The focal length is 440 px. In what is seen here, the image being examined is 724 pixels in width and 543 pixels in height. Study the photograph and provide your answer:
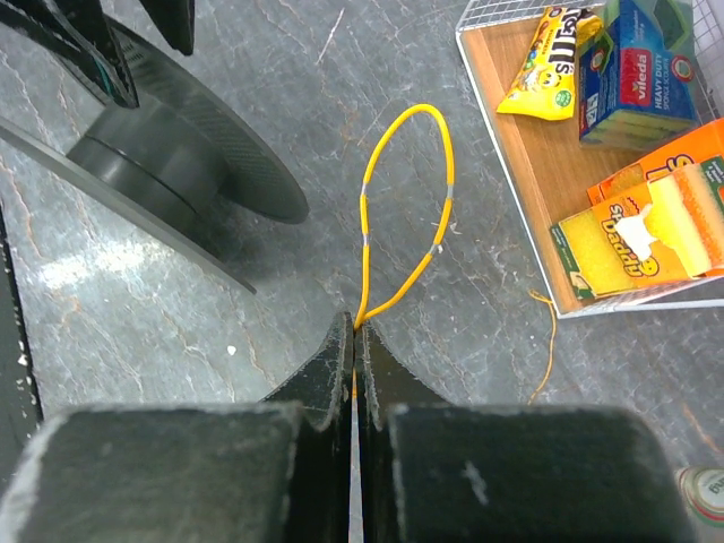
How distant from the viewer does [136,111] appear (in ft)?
0.80

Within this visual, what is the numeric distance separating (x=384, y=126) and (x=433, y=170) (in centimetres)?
6.3

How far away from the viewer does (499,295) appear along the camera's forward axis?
40.7 cm

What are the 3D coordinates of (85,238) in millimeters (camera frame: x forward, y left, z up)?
(367, 230, 28)

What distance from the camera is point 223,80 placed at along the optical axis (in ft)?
1.33

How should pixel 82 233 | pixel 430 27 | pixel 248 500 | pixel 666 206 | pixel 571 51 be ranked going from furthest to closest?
pixel 430 27 → pixel 571 51 → pixel 82 233 → pixel 666 206 → pixel 248 500

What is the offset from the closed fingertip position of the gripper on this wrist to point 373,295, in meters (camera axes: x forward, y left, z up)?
(0.242, -0.014, -0.003)

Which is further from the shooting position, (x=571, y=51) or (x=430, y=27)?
(x=430, y=27)

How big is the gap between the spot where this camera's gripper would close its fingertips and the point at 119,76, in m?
0.15

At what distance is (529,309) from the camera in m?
0.41

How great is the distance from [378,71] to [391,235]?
0.16 metres

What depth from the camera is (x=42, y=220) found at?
364 millimetres

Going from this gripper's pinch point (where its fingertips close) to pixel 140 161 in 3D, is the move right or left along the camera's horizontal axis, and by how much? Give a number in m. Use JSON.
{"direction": "left", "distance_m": 0.120}

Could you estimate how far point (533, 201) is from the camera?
16.29 inches

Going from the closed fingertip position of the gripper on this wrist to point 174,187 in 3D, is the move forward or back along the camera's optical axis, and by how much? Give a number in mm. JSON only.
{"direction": "forward", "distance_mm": 108}

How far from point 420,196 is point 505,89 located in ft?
0.45

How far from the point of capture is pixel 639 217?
1.001 ft

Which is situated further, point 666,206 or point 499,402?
point 499,402

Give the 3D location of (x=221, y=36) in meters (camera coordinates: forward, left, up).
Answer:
(0.411, 0.130, 0.221)

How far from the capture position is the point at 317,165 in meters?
0.40

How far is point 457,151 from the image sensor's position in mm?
425

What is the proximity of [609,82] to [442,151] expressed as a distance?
6.12 inches

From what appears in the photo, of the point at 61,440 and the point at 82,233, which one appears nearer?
the point at 61,440

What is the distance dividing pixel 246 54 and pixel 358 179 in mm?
158

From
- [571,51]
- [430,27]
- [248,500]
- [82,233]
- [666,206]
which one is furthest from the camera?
[430,27]

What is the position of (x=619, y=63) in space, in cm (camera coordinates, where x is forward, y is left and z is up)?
(37.8, -22.4, 18.0)

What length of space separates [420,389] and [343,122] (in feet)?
1.20
